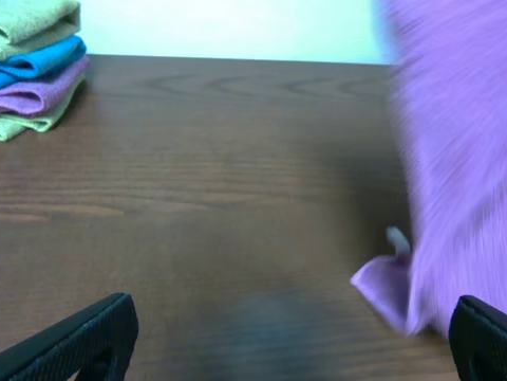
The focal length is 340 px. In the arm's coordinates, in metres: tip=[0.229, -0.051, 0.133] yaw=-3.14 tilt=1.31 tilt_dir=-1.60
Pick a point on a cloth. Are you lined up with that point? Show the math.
Cloth: at (0, 28)
Going straight down, the gripper lands: below the image
Error right in the image ≈ -0.253 m
Error up in the image ≈ 0.265 m
Image right, in the arm's axes = (cos(yaw), sin(yaw)) = (cos(-3.14), sin(-3.14)) = (-1.000, -0.002)
Image up, in the arm's axes = (-sin(yaw), cos(yaw)) = (0.002, -1.000)
Move = error right · image right + error up · image up = -0.253 · (-1.000, -0.002) + 0.265 · (0.002, -1.000) = (0.254, -0.264) m
Goal = tip + move = (0.229, -0.051) + (0.254, -0.264) = (0.483, -0.315) m
Distance to move = √(0.254² + (-0.264)²) = 0.366 m
Lined up (within 0.02 m)? 0.366 ≥ 0.02, so no
